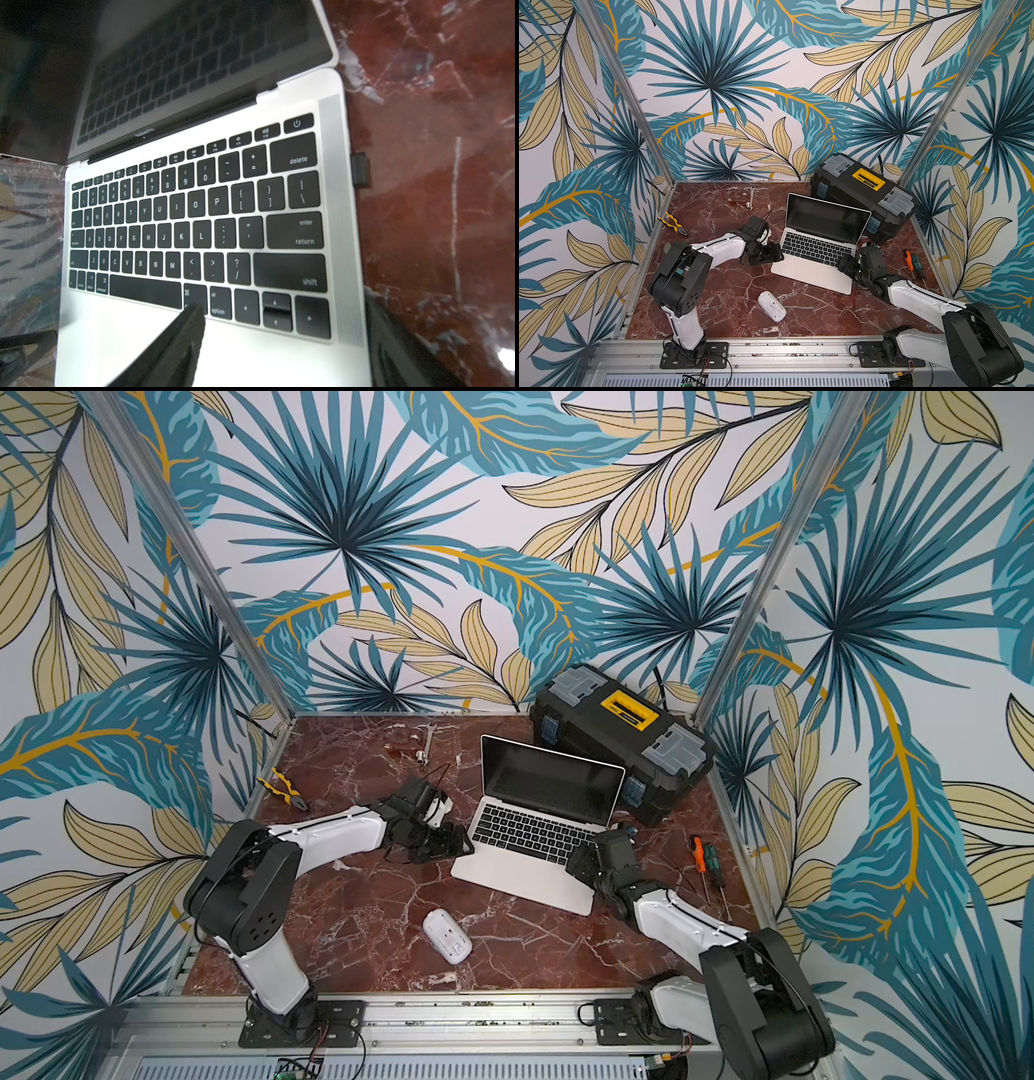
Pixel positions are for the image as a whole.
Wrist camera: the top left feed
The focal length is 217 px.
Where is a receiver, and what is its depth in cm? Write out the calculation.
Location: (360, 170)
Endpoints: (359, 152), (362, 187)
Size in pixels = √((362 - 359)² + (187 - 152)²) = 35 px
True size ≈ 1.5 cm
Distance = focal length · true size / size in pixels = 217 · 1.5 / 35 = 9.3 cm
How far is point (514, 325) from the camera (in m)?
0.077
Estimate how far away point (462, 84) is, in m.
0.089
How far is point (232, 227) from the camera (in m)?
0.128
